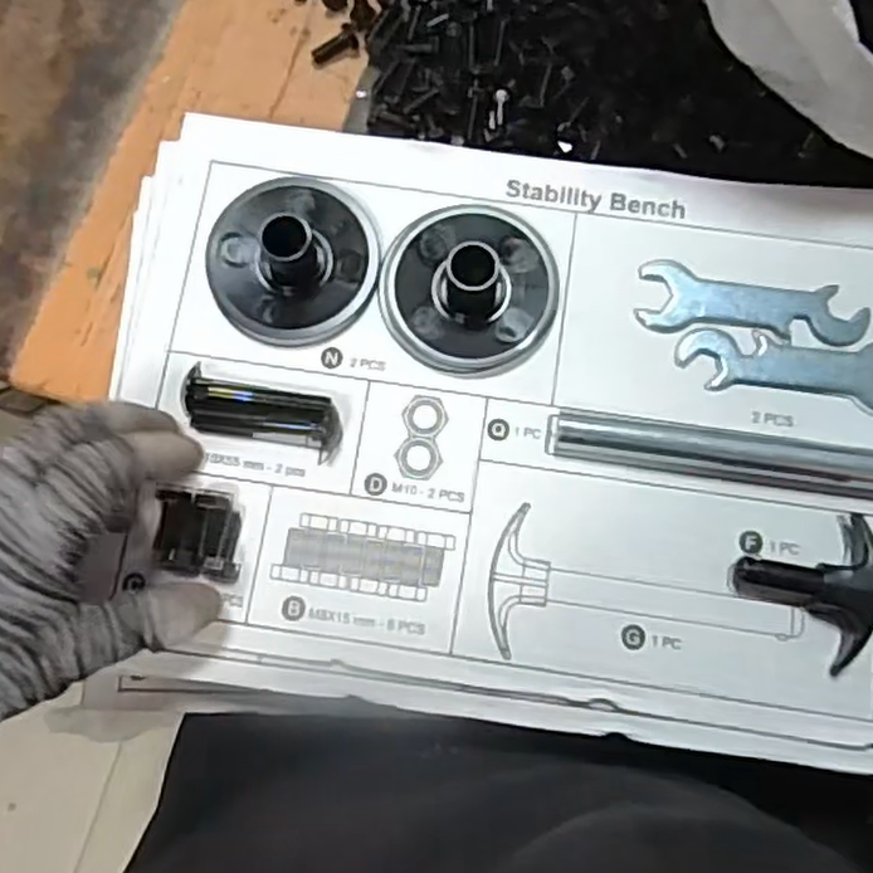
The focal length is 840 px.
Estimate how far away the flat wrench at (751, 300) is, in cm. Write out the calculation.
Opposite edges: (634, 312), (866, 330)
Real size across the view ≈ 9.8 cm
Size in the image = √((866 - 634)² + (330 - 312)²) = 233 px
Distance from the camera = focal length · real size / size in the image = 840 · 9.8 / 233 = 35.3 cm
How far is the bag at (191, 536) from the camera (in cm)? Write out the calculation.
Opposite edges: (195, 491), (195, 577)
Real size across the view ≈ 3.4 cm
Size in the image = 577 - 491 = 86 px
Distance from the camera = focal length · real size / size in the image = 840 · 3.4 / 86 = 33.2 cm
